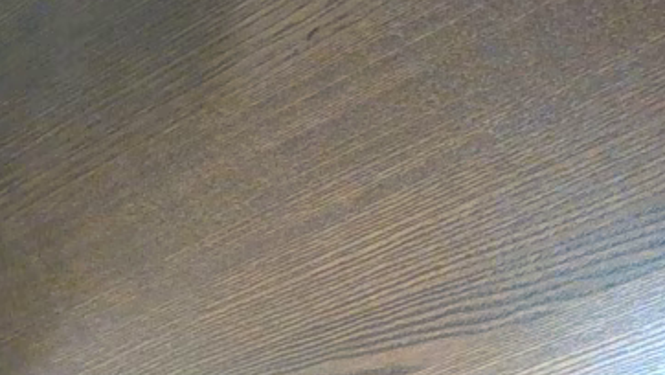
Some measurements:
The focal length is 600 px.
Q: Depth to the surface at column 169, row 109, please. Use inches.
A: ~12.7 in
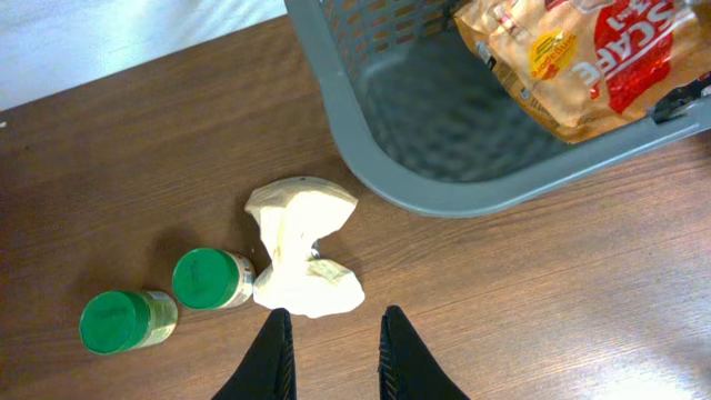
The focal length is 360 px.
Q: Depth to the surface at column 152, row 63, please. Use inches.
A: ~22.3 in
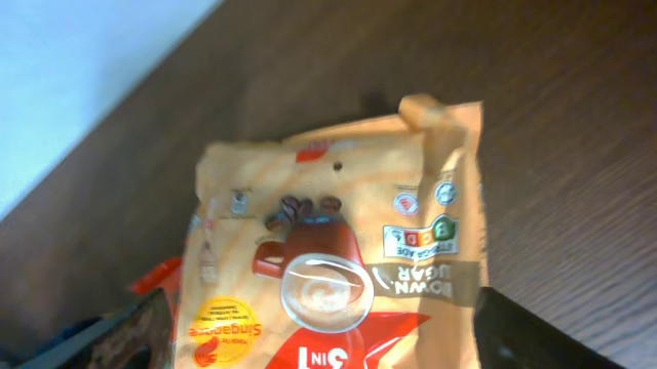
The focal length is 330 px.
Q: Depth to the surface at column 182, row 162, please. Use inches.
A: ~12.3 in
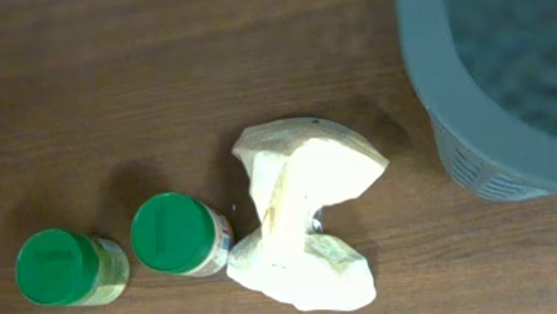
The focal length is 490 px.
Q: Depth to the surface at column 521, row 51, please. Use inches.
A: ~17.2 in
